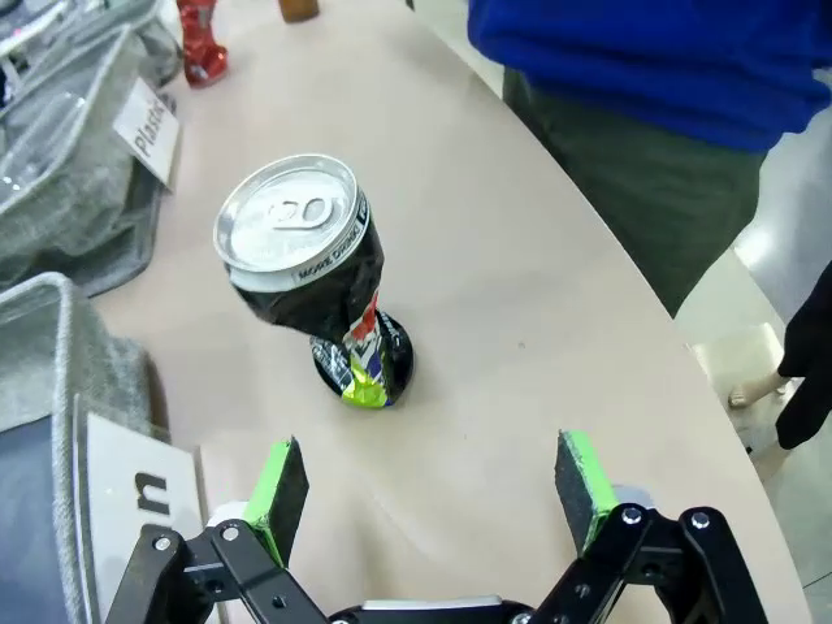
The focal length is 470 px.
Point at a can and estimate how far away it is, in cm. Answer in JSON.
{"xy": [295, 237], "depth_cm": 15.1}
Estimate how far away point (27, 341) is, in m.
0.24
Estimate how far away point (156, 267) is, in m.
0.32
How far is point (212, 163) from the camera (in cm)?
37.8
